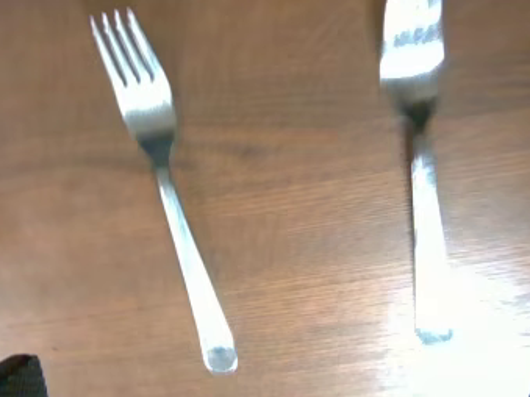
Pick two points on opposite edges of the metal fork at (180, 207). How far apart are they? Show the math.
Real span ≈ 19.7 cm
Opposite edges: (114, 11), (235, 366)
Span in pixels = sqrt((235 - 114)^2 + (366 - 11)^2) = 375 px
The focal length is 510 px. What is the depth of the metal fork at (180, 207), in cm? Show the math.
Distance = focal length * real span / span in pixels = 510 * 19.7 / 375 = 26.8 cm
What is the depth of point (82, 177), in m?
0.26
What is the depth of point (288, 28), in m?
0.24
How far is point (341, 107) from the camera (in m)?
0.25
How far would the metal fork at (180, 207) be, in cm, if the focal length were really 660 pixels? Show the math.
Distance = focal length * real span / span in pixels = 660 * 19.7 / 375 = 34.7 cm
